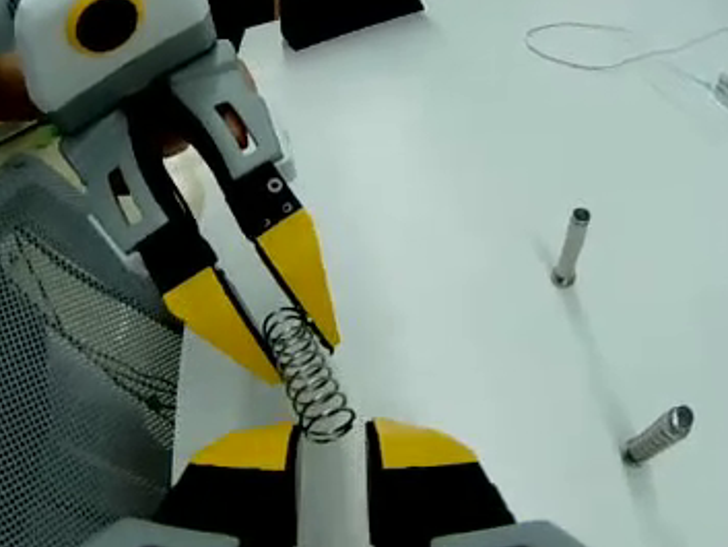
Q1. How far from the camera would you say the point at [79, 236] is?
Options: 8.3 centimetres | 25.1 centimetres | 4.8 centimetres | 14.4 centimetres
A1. 25.1 centimetres

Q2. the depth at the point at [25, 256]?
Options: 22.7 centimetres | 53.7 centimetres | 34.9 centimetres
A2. 22.7 centimetres

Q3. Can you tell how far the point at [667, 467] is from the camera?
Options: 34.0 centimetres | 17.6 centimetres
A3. 17.6 centimetres

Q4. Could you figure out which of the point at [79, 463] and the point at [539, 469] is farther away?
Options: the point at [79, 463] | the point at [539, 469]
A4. the point at [79, 463]

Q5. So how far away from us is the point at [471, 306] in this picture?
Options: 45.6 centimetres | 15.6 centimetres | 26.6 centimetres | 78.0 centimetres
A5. 26.6 centimetres

